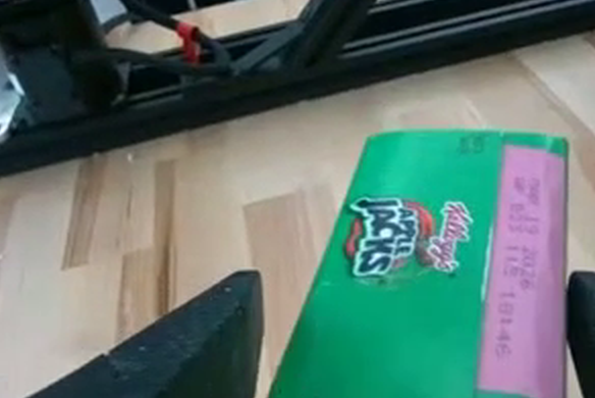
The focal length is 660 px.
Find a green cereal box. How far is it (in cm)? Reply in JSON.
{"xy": [428, 311], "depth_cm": 9.5}
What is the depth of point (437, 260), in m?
0.102
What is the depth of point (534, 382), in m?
0.085
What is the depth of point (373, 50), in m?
0.388
